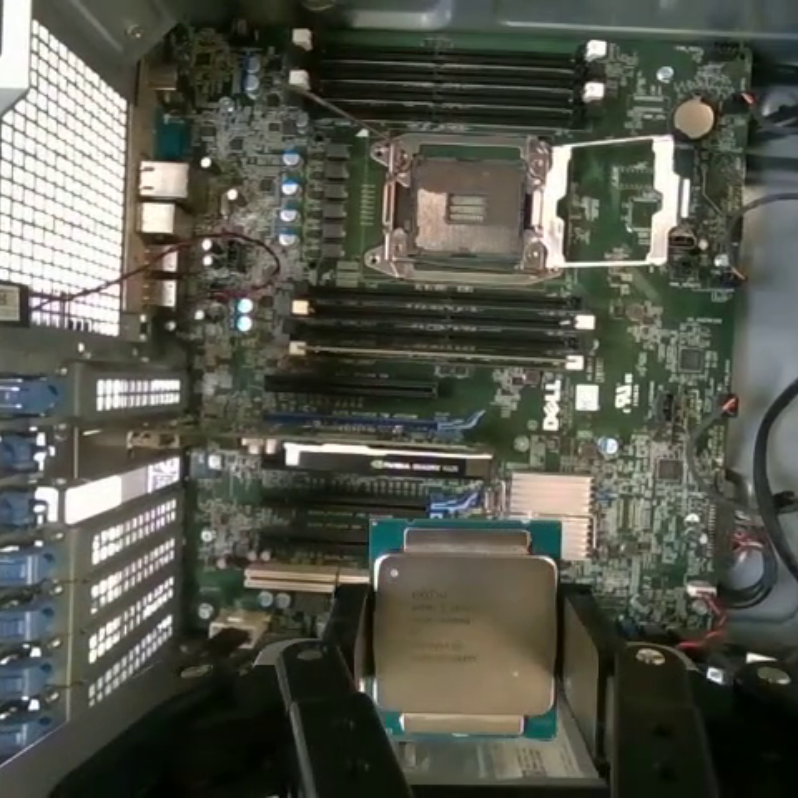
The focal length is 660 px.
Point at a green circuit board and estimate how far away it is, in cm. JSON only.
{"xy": [481, 311], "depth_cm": 34.3}
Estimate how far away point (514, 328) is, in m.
0.34
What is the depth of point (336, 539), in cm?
35.0
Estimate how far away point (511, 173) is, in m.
0.34
